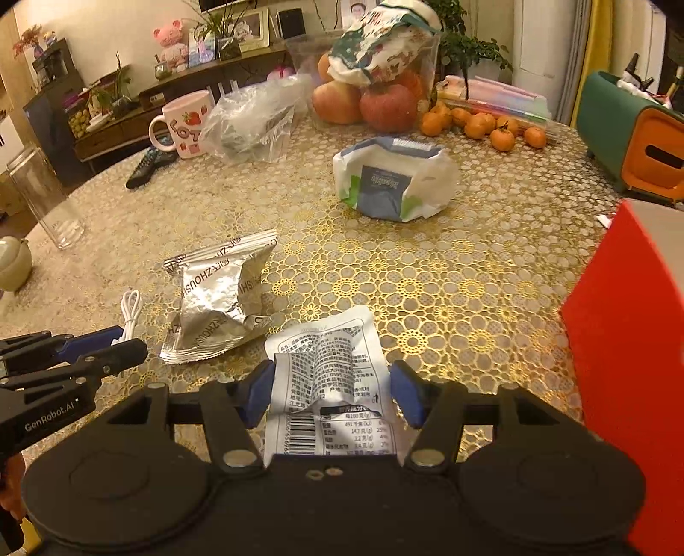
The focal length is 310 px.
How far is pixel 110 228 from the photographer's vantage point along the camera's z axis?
1.187ft

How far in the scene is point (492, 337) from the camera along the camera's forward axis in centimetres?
20.0

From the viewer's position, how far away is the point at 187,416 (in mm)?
80

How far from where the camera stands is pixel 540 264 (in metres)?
0.233

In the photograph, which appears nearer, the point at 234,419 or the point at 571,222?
the point at 234,419

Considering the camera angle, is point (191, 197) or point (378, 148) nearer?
point (378, 148)

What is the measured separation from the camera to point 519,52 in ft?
3.284

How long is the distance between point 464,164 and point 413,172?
141 millimetres

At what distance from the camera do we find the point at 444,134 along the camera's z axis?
0.393m

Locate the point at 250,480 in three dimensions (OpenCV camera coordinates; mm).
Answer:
(-15, 34, 49)

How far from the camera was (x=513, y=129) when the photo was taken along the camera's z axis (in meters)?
0.361

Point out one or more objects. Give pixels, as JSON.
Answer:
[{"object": "white printed snack packet", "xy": [329, 368]}, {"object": "red box", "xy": [628, 342]}]

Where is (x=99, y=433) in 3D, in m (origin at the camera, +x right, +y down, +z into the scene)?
(-0.053, 0.031, 0.051)

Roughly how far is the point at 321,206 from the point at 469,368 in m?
0.208

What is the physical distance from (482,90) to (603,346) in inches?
16.66

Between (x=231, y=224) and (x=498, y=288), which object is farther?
(x=231, y=224)

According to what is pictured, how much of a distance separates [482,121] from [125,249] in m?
0.493

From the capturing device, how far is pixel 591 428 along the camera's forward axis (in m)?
0.138
